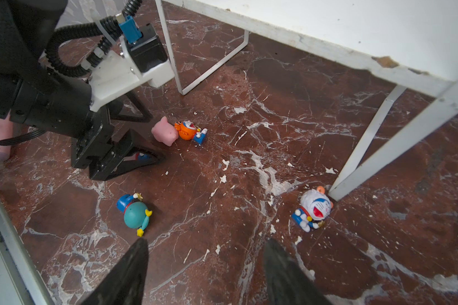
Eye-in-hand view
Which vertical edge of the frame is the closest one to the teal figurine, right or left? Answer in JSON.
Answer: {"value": "left"}
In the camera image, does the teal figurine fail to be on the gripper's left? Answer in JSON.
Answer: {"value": "no"}
